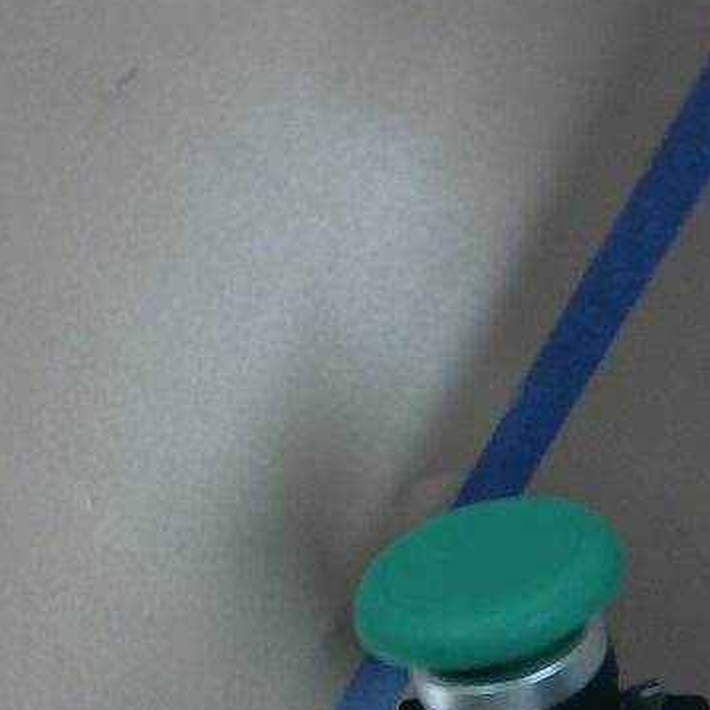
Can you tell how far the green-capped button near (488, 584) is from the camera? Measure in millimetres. 131 mm
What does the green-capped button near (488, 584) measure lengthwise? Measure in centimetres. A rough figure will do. 4 cm
